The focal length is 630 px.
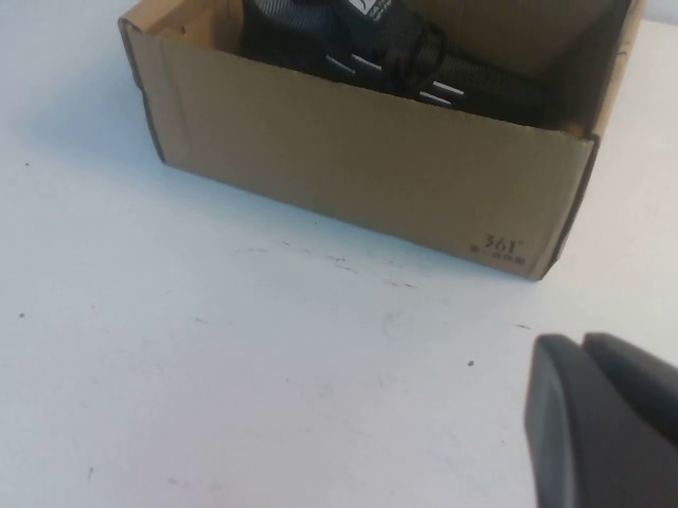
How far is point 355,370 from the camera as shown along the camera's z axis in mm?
406

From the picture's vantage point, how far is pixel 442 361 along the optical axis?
1.346 feet

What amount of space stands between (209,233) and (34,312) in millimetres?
132

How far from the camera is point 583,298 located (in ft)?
1.448

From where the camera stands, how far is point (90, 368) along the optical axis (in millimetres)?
409

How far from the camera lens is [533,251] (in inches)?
16.80

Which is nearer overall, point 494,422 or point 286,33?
point 494,422

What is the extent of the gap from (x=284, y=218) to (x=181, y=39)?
0.156 meters

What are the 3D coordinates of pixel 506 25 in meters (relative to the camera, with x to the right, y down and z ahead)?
(0.148, -0.197, 0.536)

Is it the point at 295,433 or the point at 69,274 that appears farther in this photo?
the point at 69,274

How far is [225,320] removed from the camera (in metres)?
0.433

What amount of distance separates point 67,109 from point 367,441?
41.9cm

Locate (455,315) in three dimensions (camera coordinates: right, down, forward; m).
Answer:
(0.085, 0.037, 0.433)

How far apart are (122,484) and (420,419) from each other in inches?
6.88

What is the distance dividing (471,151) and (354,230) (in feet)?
0.432

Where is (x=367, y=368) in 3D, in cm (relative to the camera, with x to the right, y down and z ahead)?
(2.4, 6.9, 40.7)

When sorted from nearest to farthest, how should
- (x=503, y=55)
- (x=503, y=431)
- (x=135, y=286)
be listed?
(x=503, y=431) → (x=135, y=286) → (x=503, y=55)

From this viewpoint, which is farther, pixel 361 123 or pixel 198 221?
pixel 198 221

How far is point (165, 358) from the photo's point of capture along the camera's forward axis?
0.414 meters

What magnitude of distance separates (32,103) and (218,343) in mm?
336

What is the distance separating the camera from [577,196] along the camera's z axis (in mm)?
382

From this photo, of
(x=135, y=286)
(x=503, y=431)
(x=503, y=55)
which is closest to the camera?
(x=503, y=431)

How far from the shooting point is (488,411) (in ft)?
1.270
